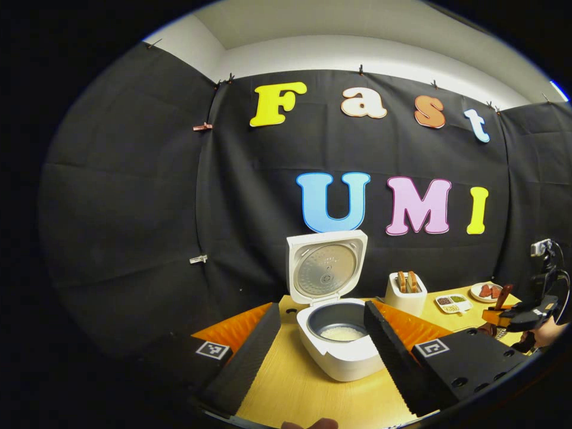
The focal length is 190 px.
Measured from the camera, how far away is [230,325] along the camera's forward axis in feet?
0.34

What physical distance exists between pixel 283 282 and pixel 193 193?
0.66 metres

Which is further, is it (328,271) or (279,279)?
(279,279)

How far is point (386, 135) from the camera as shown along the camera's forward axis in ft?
2.40

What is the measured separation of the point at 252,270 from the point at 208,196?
1.536ft

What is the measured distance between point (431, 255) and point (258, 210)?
0.88 meters

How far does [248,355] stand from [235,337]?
0.73 inches

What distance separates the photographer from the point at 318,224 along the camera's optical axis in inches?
32.92

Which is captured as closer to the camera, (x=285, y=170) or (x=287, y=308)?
(x=287, y=308)

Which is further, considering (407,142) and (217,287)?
(217,287)

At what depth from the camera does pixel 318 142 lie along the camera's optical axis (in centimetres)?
80.7

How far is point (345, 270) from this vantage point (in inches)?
21.01

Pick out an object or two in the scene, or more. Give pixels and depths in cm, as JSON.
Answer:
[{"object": "white rice cooker", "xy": [342, 351], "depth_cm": 27.8}]

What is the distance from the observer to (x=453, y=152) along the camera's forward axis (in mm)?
639

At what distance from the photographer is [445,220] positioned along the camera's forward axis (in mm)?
682

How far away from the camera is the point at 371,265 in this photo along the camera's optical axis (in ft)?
2.60

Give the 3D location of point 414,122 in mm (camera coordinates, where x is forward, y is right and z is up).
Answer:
(683, 613, 536)

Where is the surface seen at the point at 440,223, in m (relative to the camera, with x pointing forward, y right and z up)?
(0.693, 0.728, -0.047)
